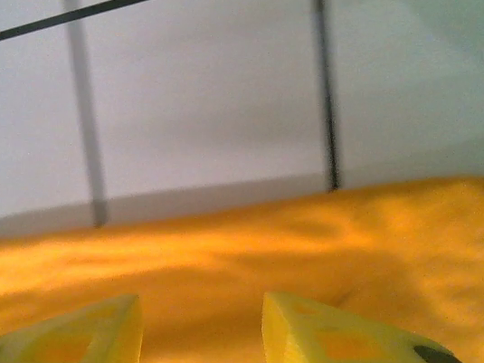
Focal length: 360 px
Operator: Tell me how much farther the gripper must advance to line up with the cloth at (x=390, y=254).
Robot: Approx. 3.1 cm
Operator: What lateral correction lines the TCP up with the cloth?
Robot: Right by 6.6 cm
